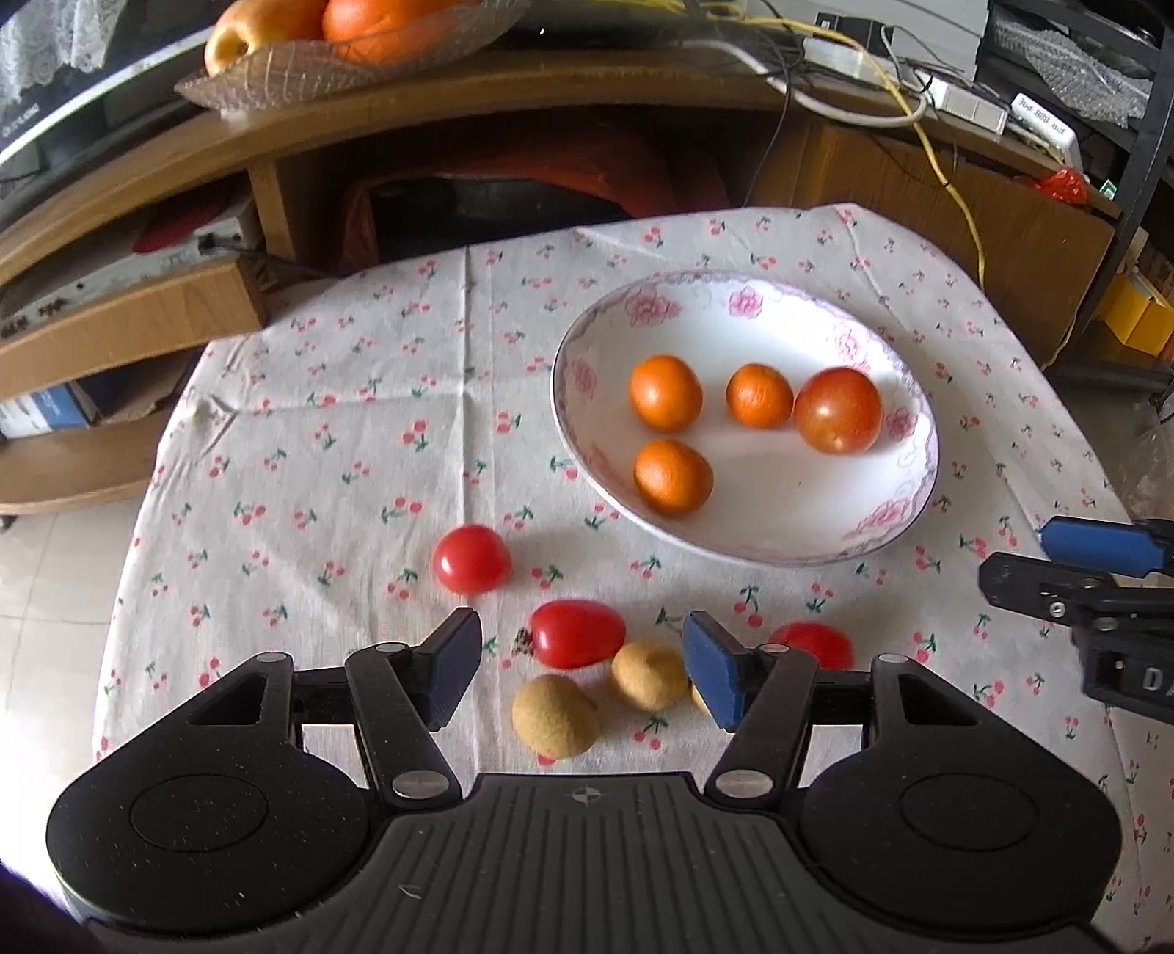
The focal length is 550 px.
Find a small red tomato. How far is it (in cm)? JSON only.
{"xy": [572, 634], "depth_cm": 18.1}
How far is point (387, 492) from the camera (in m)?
0.24
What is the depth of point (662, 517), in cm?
20.7
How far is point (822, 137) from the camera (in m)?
0.33
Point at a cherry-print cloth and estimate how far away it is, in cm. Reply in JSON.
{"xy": [385, 415], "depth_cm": 26.3}
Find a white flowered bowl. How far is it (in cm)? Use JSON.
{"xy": [784, 505], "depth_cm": 23.0}
